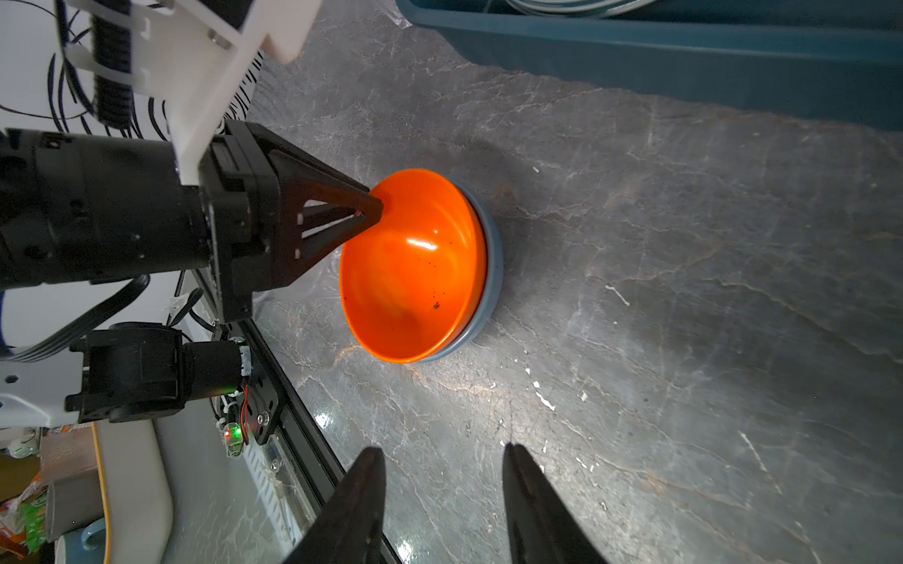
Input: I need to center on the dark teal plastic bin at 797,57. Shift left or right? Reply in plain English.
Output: The lateral correction needed for the dark teal plastic bin is to the right.
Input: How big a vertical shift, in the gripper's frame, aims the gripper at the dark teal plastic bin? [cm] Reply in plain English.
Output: Measured in the wrist cam image, the dark teal plastic bin's vertical distance from the end effector's aim line is 10.0 centimetres up.
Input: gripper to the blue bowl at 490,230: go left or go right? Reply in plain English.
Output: With the gripper as reference, the blue bowl at 490,230 sits to the right.
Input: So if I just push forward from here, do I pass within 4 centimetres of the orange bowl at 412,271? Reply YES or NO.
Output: YES
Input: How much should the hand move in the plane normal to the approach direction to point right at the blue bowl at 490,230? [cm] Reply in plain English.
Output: The in-plane displacement from the gripper axis to the blue bowl at 490,230 amounts to 3.1 centimetres right and 2.8 centimetres up.
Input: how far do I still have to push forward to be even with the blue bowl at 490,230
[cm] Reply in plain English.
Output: Only counting the approach direction, the blue bowl at 490,230 is forward of the fingertip plane by 11.7 centimetres.
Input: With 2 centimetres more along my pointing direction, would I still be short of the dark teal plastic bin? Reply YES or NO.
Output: YES
